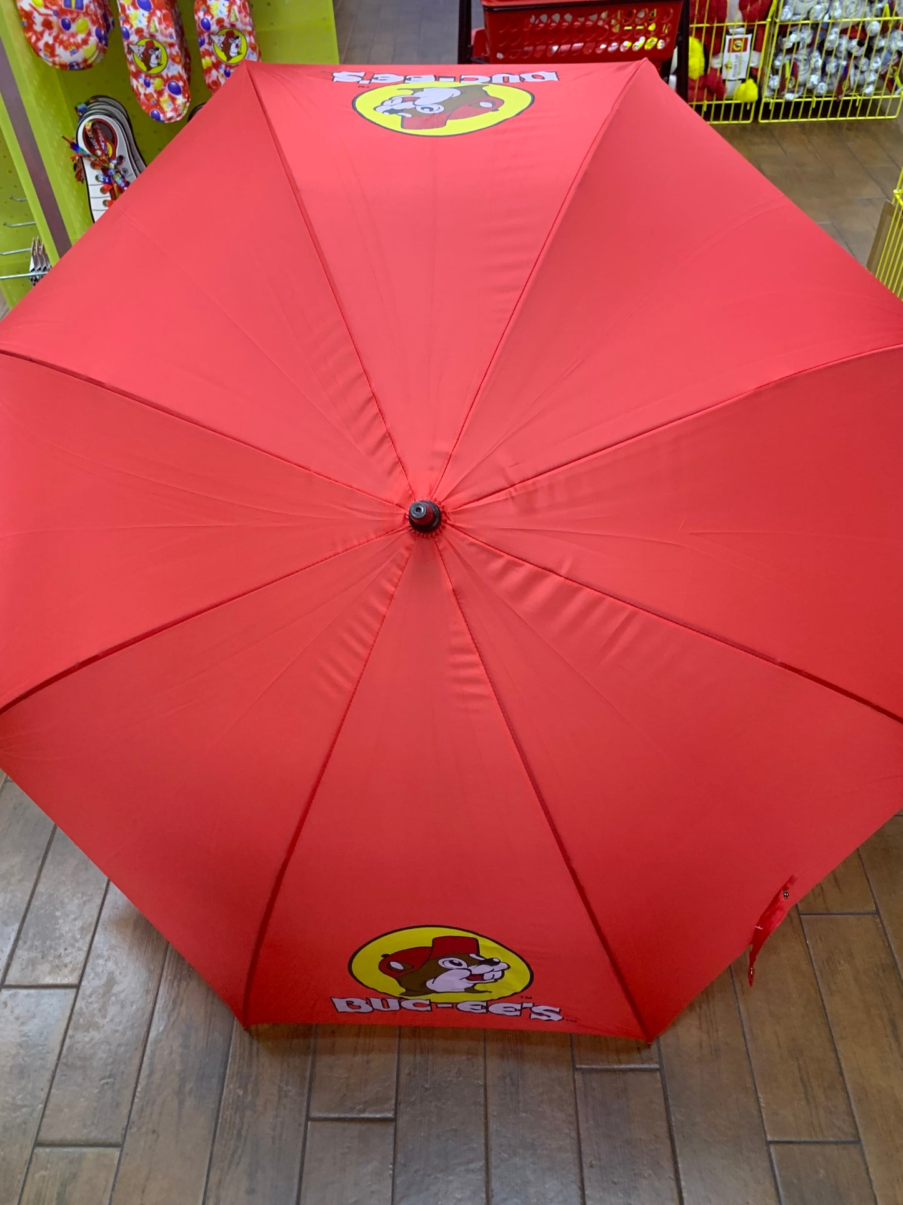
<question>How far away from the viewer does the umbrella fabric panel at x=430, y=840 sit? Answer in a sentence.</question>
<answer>From the viewpoint of this photo, the umbrella fabric panel at x=430, y=840 is 155cm away.</answer>
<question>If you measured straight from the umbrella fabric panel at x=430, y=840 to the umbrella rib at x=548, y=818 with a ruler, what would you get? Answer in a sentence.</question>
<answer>A straight line from the umbrella fabric panel at x=430, y=840 to the umbrella rib at x=548, y=818 would be 14cm long.</answer>
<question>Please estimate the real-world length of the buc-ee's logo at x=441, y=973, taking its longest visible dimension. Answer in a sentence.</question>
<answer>In the real world, the longest dimension of the buc-ee's logo at x=441, y=973 is about 27cm.</answer>
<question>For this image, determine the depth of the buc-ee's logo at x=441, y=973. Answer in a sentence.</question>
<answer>The distance from the camera to the buc-ee's logo at x=441, y=973 comes out to 176cm.</answer>
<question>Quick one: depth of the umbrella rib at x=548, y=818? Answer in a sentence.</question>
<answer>The picture puts the umbrella rib at x=548, y=818 at a depth of 152cm.</answer>
